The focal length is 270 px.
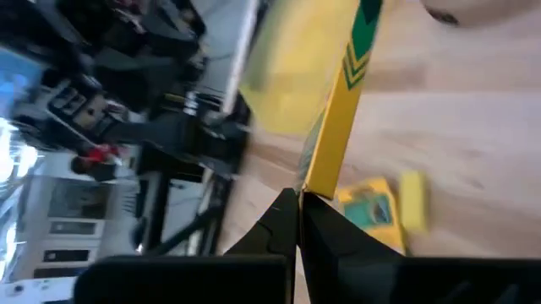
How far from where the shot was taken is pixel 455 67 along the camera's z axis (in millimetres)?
266

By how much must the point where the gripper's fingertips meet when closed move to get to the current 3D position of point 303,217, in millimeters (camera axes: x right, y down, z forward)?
(0, 2, -23)

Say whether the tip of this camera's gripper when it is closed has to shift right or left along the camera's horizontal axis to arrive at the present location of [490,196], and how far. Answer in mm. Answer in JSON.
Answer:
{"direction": "right", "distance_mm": 171}

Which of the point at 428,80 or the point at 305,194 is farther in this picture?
the point at 428,80

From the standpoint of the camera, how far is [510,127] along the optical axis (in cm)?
22.1

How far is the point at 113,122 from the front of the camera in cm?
26.3

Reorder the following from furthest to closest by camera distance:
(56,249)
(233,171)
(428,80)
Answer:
(56,249), (233,171), (428,80)

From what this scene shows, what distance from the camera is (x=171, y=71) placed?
24.4 centimetres

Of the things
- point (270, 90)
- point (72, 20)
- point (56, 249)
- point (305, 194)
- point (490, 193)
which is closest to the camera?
point (305, 194)

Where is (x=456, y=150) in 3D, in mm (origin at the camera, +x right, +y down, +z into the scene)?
(172, -2, 251)

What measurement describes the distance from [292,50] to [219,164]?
28.6 centimetres

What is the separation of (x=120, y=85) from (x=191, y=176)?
2.801 feet

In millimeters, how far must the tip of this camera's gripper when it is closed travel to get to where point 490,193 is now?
206

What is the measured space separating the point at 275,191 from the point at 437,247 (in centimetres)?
27.1

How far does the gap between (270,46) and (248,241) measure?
50.6 centimetres

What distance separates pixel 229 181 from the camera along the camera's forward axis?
0.610 metres

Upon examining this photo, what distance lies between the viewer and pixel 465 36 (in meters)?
0.265

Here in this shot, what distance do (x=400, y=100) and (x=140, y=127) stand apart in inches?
18.14

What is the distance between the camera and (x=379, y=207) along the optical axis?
0.294 metres

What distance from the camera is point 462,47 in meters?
0.264

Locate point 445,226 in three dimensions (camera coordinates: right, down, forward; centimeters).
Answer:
(15.9, 6.7, 24.6)

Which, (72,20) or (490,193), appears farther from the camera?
(72,20)

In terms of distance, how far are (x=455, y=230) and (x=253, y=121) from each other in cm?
42.7

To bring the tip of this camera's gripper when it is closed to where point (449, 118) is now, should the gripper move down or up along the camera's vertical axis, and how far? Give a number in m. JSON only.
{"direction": "up", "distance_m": 0.052}

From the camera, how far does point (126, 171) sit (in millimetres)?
1071

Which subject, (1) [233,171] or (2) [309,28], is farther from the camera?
(1) [233,171]

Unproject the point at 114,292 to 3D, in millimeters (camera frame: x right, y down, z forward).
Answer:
(-20, 18, 35)
